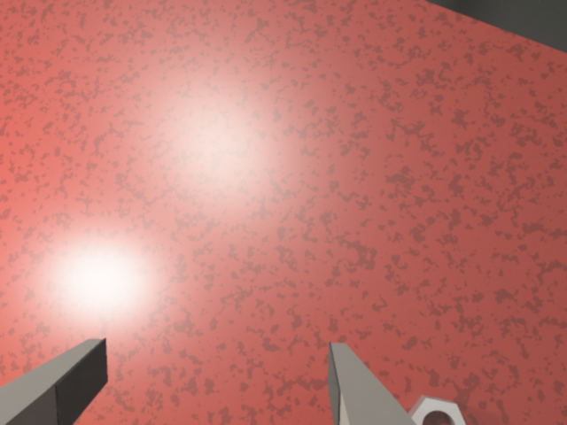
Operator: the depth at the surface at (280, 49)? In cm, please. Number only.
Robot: 46.0
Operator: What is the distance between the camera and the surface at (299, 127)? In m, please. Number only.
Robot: 0.430
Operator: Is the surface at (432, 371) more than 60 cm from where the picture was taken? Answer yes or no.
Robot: no
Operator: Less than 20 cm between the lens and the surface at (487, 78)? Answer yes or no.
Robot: no
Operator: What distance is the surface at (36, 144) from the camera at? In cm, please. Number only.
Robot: 47.4
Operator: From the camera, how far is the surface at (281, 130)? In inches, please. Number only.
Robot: 17.0
